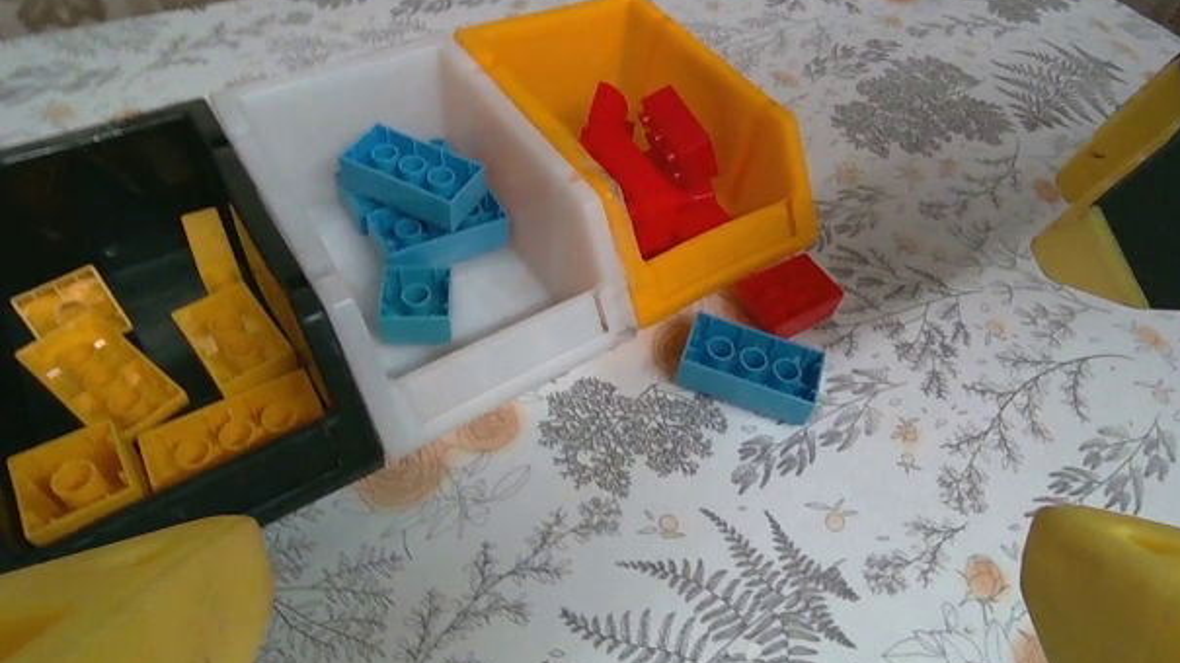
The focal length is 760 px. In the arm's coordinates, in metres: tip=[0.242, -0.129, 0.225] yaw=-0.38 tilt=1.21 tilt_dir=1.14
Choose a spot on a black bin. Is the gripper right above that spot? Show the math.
Black bin: pixel (118, 197)
Spot straight below the gripper: below the image
Gap right in the image: about -0.212 m
Gap up in the image: about 0.213 m
Image right, in the arm's axes = (cos(yaw), sin(yaw)) = (cos(-0.38), sin(-0.38)) = (0.929, -0.371)
Image up, in the arm's axes = (-sin(yaw), cos(yaw)) = (0.371, 0.929)
Move = gap right * image right + gap up * image up = -0.212 * (0.929, -0.371) + 0.213 * (0.371, 0.929) = (-0.118, 0.277) m
Target = tip + move = (0.242, -0.129) + (-0.118, 0.277) = (0.124, 0.148) m
Length of the move = sqrt((-0.118)^2 + 0.277^2) = 0.301 m
Lined up (within 0.02 m)? 0.301 >= 0.02, so no
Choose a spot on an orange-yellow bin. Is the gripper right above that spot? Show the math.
Orange-yellow bin: pixel (749, 133)
Spot straight below the gripper: below the image
Gap right in the image: about 0.079 m
Gap up in the image: about 0.287 m
Image right, in the arm's axes = (cos(yaw), sin(yaw)) = (cos(-0.38), sin(-0.38)) = (0.929, -0.371)
Image up, in the arm's axes = (-sin(yaw), cos(yaw)) = (0.371, 0.929)
Move = gap right * image right + gap up * image up = 0.079 * (0.929, -0.371) + 0.287 * (0.371, 0.929) = (0.180, 0.237) m
Target = tip + move = (0.242, -0.129) + (0.180, 0.237) = (0.422, 0.108) m
Length of the move = sqrt(0.180^2 + 0.237^2) = 0.298 m
Lined up (within 0.02 m)? 0.298 >= 0.02, so no
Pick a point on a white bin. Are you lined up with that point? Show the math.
White bin: pixel (498, 369)
Spot straight below the gripper: below the image
Gap right in the image: about -0.036 m
Gap up in the image: about 0.145 m
Image right, in the arm's axes = (cos(yaw), sin(yaw)) = (cos(-0.38), sin(-0.38)) = (0.929, -0.371)
Image up, in the arm's axes = (-sin(yaw), cos(yaw)) = (0.371, 0.929)
Move = gap right * image right + gap up * image up = -0.036 * (0.929, -0.371) + 0.145 * (0.371, 0.929) = (0.020, 0.148) m
Target = tip + move = (0.242, -0.129) + (0.020, 0.148) = (0.262, 0.019) m
Length of the move = sqrt(0.020^2 + 0.148^2) = 0.149 m
Lined up (within 0.02 m)? 0.149 >= 0.02, so no
